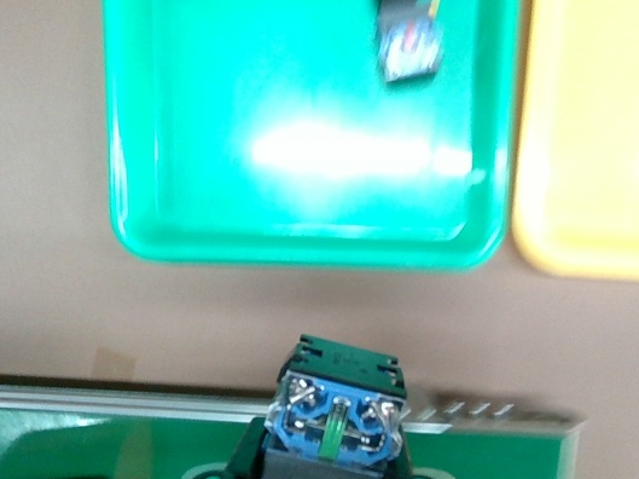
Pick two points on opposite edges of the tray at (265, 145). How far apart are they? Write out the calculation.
Physical size ~ 25.1 cm
Opposite edges: (108, 127), (510, 127)
Apparent size = 510 - 108 = 402 px
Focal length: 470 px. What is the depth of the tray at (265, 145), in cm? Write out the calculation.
Distance from the camera = focal length * physical size / apparent size = 470 * 25.1 / 402 = 29.3 cm
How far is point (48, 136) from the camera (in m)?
0.315
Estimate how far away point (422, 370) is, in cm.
33.4
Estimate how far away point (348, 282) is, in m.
0.327
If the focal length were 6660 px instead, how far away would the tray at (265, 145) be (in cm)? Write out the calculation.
Distance from the camera = focal length * physical size / apparent size = 6660 * 25.1 / 402 = 415.8 cm
